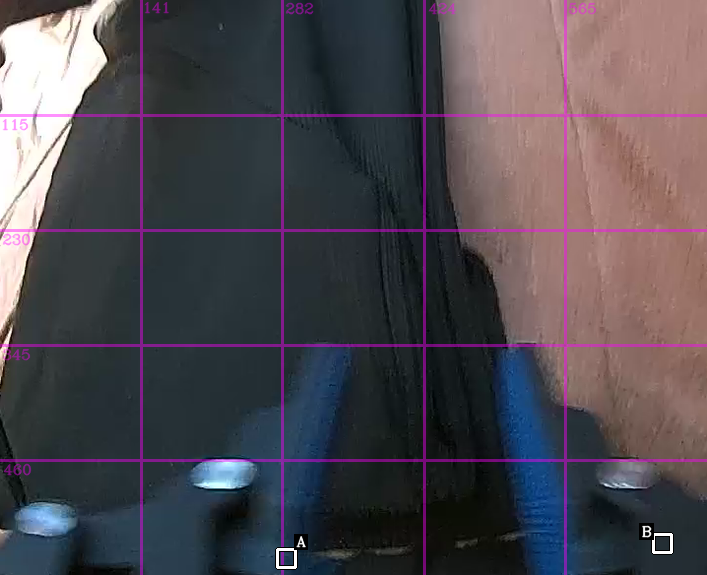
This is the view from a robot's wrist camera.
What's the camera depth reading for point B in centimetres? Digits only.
6.6
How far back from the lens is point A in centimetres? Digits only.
7.3
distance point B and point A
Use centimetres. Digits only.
4.6
